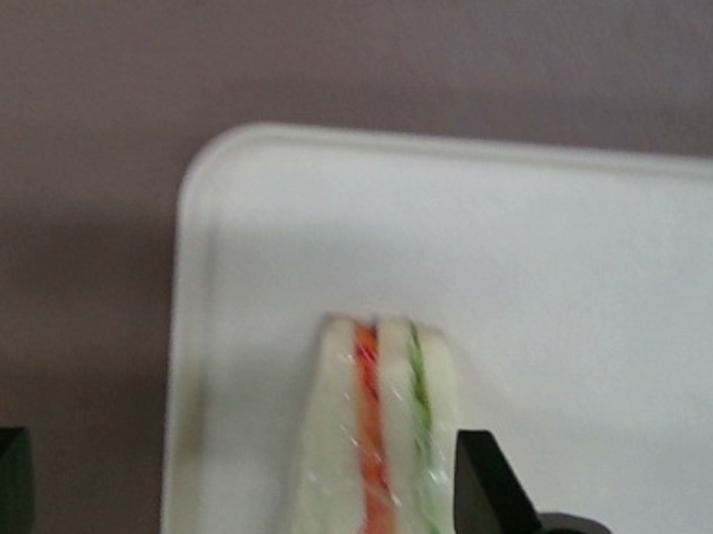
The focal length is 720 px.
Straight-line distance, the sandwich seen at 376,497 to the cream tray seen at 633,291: 12.2 cm.
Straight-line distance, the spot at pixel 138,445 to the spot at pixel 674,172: 23.7 cm.
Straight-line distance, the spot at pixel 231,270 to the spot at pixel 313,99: 7.4 cm.
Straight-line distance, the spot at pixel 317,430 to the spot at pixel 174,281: 8.1 cm.
